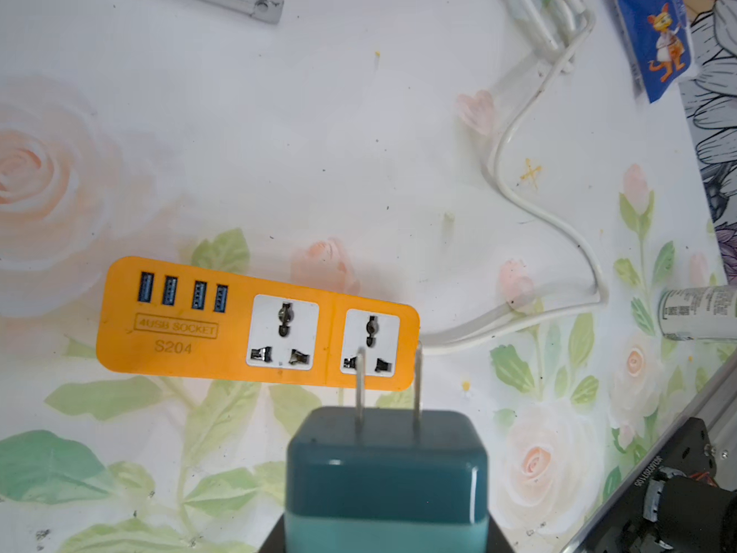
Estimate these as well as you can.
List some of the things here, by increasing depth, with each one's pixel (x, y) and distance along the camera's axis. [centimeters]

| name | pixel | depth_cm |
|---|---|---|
| orange power strip | [158, 317] | 17.3 |
| white power plug | [283, 332] | 19.7 |
| white power plug | [378, 333] | 22.0 |

